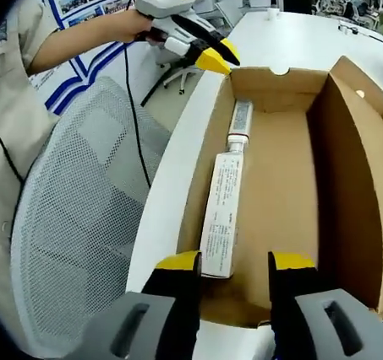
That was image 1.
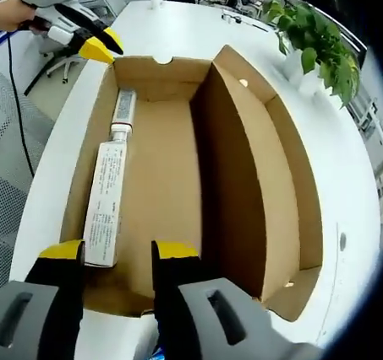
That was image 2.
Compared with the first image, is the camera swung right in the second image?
yes
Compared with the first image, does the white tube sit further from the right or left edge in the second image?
right
